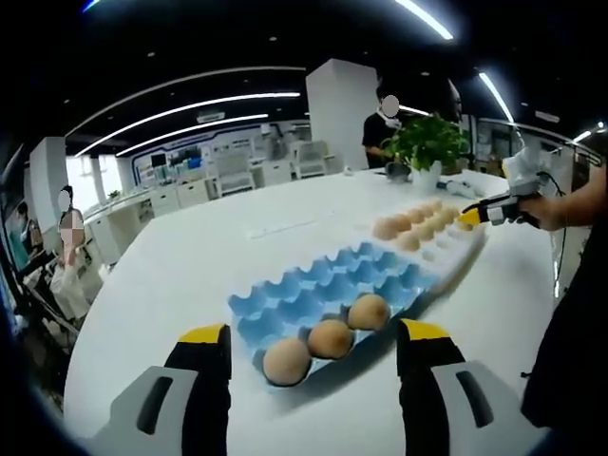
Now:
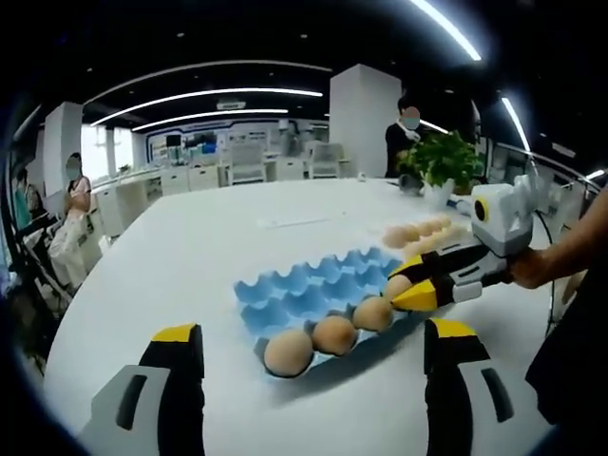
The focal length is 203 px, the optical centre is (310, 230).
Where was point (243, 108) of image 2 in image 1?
[224, 118]
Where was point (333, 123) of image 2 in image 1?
[314, 120]
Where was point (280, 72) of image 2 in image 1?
[255, 78]
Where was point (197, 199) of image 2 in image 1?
[186, 216]
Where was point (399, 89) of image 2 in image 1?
[375, 78]
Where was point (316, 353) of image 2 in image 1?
[314, 360]
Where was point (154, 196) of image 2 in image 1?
[146, 218]
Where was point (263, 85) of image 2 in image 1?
[240, 92]
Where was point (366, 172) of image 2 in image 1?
[351, 165]
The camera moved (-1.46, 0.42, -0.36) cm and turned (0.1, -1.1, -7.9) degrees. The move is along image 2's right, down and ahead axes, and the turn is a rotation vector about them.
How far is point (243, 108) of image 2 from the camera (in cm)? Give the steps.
Match in image 1: (224, 118)
Lens distortion: too large to triangulate
Depth ≈ 504.8 cm
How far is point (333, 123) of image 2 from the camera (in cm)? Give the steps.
Match in image 1: (314, 120)
Lens distortion: too large to triangulate
Depth ≈ 348.5 cm
